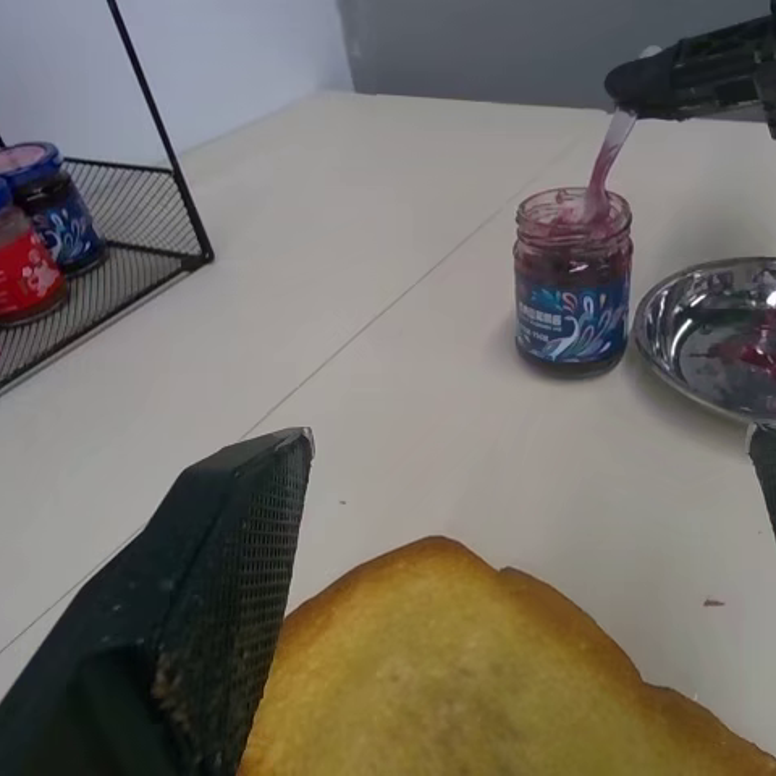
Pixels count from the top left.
Measured across, the jam jar seen at x=571, y=262 comes to 52 millimetres.
The physical length of the jam jar seen at x=571, y=262 comes to roughly 88 millimetres.
The distance from the camera to the bread slice is 191 millimetres.
The estimated distance from the jam jar seen at x=571, y=262 to the bread slice seen at x=438, y=663 is 172 millimetres.
